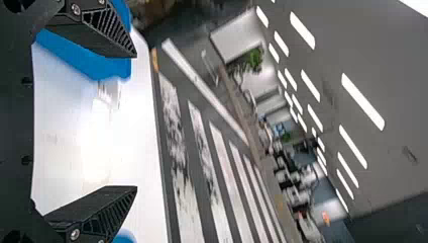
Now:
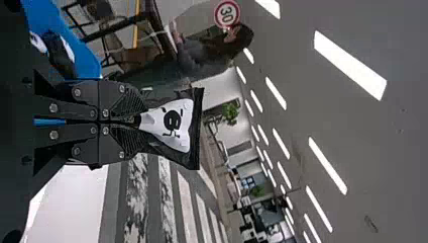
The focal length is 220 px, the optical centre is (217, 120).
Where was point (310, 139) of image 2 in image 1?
[343, 75]
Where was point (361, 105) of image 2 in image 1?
[406, 28]
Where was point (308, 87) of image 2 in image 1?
[340, 18]
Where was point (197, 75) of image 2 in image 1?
[217, 20]
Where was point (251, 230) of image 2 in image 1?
[284, 171]
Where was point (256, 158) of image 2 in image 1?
[285, 105]
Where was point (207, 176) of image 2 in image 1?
[237, 127]
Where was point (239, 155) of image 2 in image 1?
[267, 103]
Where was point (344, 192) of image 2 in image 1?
[381, 128]
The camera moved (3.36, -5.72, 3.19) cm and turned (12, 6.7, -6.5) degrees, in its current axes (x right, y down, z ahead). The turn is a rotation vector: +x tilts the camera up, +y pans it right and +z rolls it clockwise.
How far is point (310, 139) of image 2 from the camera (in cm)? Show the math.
In image 1: (343, 75)
Lens distortion: small
Corrected for the turn = (343, 75) rotated by (-12, -6.7, 6.5) degrees = (311, 135)
Disparity in y = 135 - 139 = -4 px, too small to triangulate
Depth ~ 441.1 cm
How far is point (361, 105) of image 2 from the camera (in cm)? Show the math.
In image 1: (406, 28)
Lens distortion: small
Corrected for the turn = (406, 28) rotated by (-12, -6.7, 6.5) degrees = (363, 101)
Disparity in y = 101 - 105 = -4 px, too small to triangulate
Depth ~ 262.2 cm
